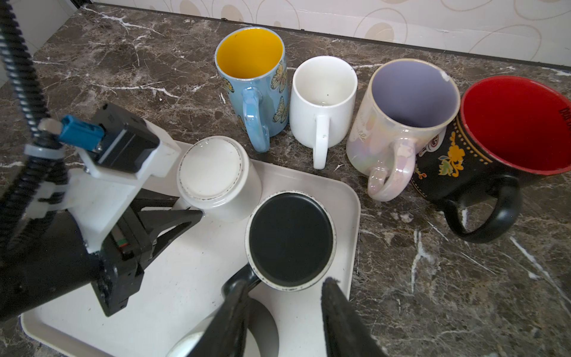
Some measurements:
Question: Depth to the blue butterfly mug seen at (256, 92), please. No need to be exact.
Answer: 23 cm

Question: How much further from the lens than the spot at pixel (242, 292) is the spot at pixel (323, 122)? No need to be exact.
Answer: 16 cm

Question: Tell me the distance from the viewpoint to the spot at pixel (324, 118). No need to be exact.
Answer: 24 cm

Question: which one is more distant the spot at pixel (502, 161) or the red-lined black mug seen at (510, 130)
Answer: the red-lined black mug seen at (510, 130)

Question: distance camera the spot at pixel (493, 320)
No need to be exact.
Answer: 22 cm

